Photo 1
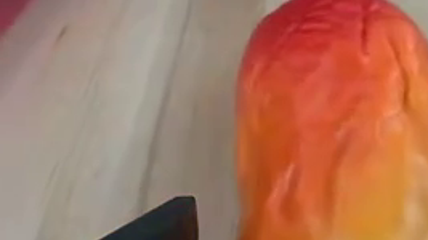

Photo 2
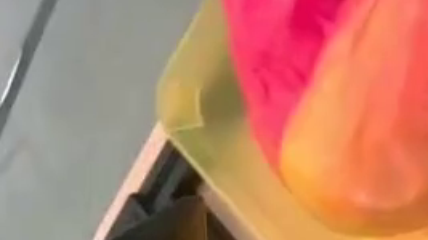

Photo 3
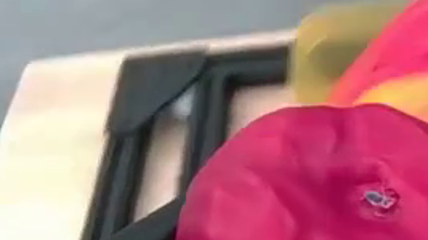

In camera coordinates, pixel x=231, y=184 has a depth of 8.4 centimetres.
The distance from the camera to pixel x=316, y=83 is 29.5 centimetres.
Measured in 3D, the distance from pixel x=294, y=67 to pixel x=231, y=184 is 22.6 centimetres.
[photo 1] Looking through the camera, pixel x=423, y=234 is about 8.7 centimetres away.
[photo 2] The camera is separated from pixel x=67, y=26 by 186.0 centimetres.
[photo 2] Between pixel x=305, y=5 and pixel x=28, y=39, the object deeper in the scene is pixel x=28, y=39.
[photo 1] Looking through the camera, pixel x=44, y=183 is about 17.0 centimetres away.
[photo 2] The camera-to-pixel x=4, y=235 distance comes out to 218.0 centimetres.
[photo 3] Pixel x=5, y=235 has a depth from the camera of 35.4 centimetres.
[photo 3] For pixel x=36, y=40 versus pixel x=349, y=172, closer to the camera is pixel x=349, y=172.
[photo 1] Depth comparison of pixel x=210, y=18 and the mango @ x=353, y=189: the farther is pixel x=210, y=18.
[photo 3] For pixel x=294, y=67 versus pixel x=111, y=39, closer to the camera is pixel x=294, y=67.
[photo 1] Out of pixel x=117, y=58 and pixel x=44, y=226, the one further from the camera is pixel x=117, y=58.
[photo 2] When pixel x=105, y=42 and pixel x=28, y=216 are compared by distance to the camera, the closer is pixel x=105, y=42.
